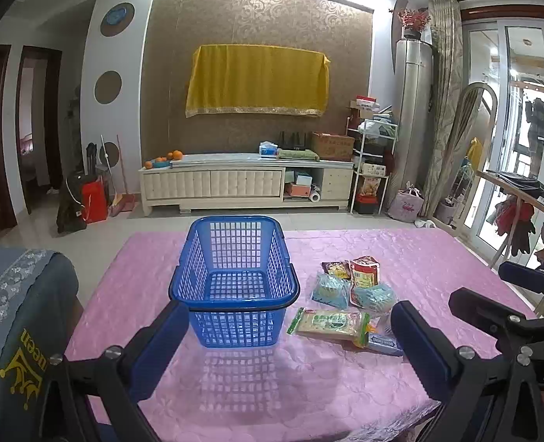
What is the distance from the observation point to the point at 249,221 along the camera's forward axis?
0.483 m

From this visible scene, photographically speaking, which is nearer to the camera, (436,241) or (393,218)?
(436,241)

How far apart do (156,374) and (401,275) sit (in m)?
0.580

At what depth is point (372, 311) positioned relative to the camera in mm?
397

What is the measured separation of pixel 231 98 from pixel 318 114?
711 mm

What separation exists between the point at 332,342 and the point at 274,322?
0.398 ft

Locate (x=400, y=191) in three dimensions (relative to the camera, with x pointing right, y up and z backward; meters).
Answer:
(1.071, 0.258, -1.795)

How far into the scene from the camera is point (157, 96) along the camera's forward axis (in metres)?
1.608

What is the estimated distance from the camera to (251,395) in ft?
0.849

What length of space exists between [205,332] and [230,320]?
0.049 m

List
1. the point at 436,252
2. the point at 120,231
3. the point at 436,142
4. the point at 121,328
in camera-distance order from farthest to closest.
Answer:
the point at 436,142 > the point at 120,231 > the point at 436,252 > the point at 121,328

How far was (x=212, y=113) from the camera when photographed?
169.0cm

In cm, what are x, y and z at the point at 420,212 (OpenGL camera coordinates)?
(133.1, 9.2, -186.2)

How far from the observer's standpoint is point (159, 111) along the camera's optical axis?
1.668 m

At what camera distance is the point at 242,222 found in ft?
1.583

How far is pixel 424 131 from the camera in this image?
163.8 cm

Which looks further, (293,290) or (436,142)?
(436,142)

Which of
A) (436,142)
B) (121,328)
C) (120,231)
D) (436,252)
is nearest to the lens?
(121,328)

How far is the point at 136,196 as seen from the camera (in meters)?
1.875

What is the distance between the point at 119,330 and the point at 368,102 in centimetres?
215.0

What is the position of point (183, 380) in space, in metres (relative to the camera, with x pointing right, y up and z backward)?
(-0.131, -0.223, -0.267)

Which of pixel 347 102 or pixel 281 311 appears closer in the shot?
pixel 281 311

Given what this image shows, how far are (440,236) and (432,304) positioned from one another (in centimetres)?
42.7
